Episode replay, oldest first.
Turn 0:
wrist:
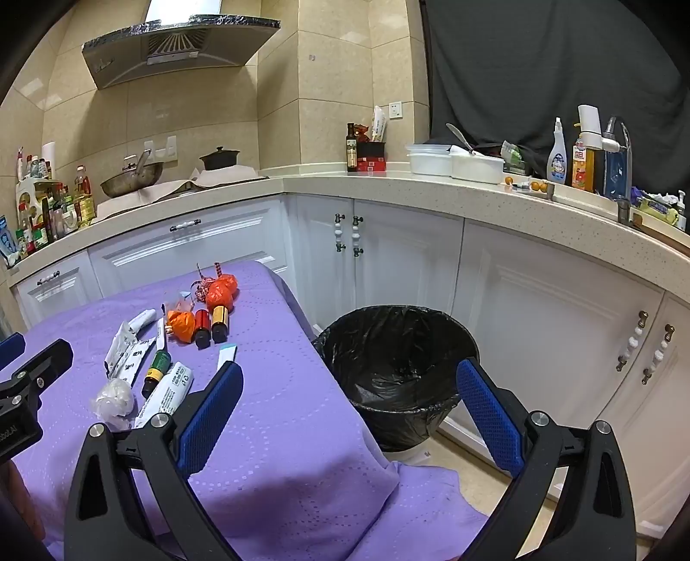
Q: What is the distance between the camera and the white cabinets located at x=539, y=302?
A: 15.8 inches
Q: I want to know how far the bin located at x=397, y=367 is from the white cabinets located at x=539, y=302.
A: 13.3 inches
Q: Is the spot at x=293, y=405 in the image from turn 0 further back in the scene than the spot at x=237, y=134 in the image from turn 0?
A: no
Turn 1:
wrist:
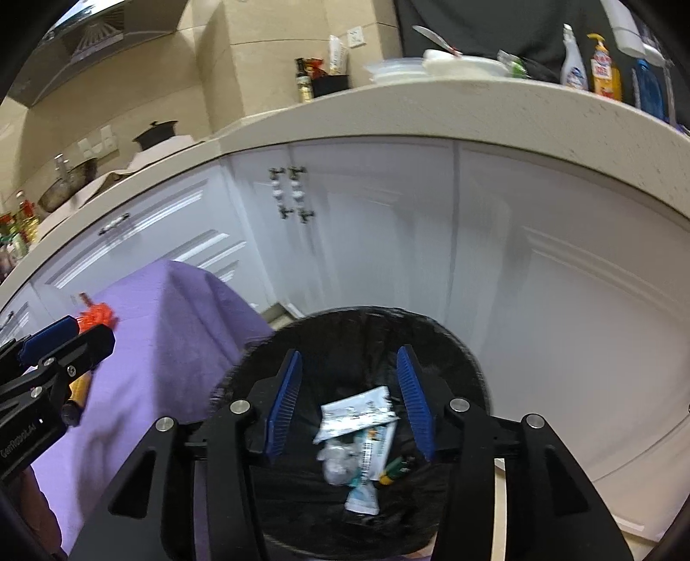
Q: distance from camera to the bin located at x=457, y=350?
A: 9.7 inches
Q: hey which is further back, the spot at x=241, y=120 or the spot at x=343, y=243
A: the spot at x=241, y=120
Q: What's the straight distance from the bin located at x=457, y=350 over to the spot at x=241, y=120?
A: 37.6 inches
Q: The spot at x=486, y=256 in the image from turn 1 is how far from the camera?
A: 11.0 inches
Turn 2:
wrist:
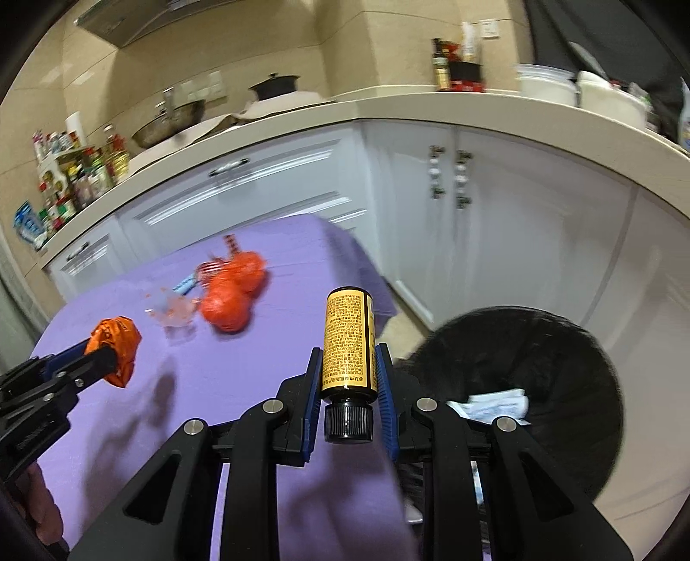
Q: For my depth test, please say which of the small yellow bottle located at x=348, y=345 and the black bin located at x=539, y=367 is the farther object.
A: the black bin
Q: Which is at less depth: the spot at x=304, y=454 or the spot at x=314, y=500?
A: the spot at x=304, y=454
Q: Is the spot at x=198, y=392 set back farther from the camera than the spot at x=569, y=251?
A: no
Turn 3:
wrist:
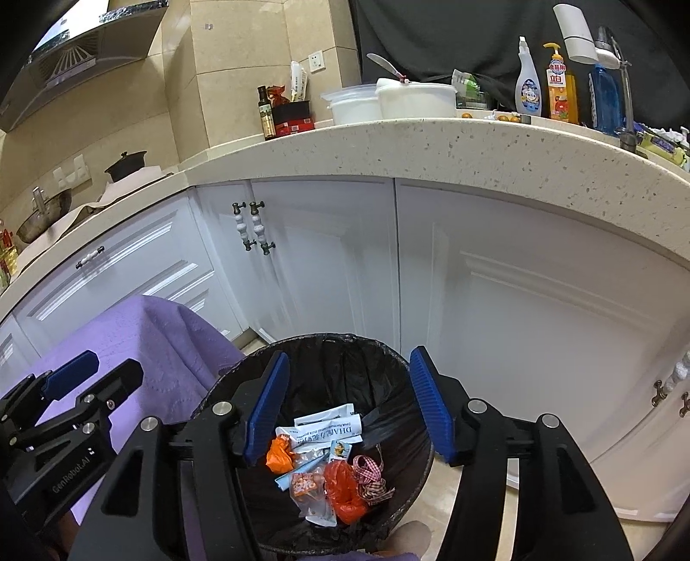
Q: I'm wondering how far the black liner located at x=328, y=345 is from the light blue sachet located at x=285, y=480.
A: 7.8 inches
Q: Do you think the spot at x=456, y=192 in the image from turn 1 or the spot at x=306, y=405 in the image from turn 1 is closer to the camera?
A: the spot at x=456, y=192 in the image from turn 1
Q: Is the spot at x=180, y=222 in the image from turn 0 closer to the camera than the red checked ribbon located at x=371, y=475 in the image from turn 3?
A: no
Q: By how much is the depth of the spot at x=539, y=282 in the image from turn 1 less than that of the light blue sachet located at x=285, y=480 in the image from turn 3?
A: 1.8 inches
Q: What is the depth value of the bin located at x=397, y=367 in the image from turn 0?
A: 22.6 inches
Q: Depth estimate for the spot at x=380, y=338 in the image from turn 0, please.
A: 21.9 inches
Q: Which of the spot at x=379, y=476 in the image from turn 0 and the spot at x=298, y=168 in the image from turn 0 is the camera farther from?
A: the spot at x=298, y=168 in the image from turn 0
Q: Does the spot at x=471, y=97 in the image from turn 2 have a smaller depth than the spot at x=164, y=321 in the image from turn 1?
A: no
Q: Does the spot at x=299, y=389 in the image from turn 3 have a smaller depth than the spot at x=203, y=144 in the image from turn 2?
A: yes
